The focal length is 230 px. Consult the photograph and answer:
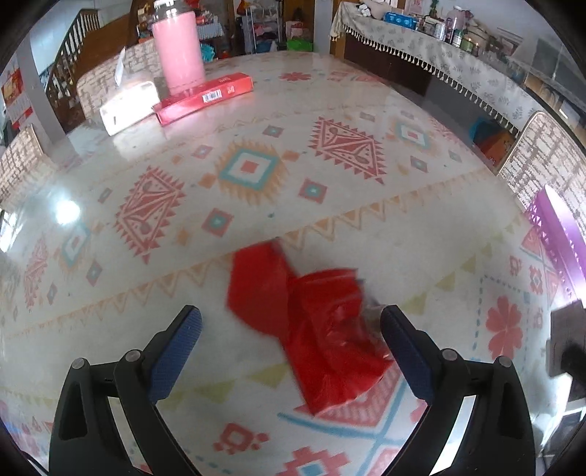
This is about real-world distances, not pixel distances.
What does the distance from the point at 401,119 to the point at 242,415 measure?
0.326 m

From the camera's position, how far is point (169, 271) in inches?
5.09

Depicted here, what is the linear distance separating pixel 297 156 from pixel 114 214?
173 millimetres

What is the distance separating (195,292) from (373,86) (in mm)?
379

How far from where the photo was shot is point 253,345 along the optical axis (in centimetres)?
10.9

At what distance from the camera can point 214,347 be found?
108 millimetres

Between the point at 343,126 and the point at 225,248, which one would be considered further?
the point at 343,126

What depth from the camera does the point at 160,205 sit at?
157 millimetres

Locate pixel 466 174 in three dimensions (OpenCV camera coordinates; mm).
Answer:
(190, -76, 182)

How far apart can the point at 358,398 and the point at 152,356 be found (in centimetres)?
9.9

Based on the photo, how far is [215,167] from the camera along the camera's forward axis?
0.581ft

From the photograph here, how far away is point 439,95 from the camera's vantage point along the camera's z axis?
111.1 cm

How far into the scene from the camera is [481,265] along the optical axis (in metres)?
0.129

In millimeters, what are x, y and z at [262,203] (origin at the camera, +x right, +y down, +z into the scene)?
(-20, -28, 156)

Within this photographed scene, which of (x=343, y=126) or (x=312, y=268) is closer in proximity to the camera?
(x=312, y=268)

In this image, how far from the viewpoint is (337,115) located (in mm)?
223

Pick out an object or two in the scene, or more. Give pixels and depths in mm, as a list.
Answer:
- red wrapper (311,326): 111 mm

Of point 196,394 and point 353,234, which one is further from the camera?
point 353,234
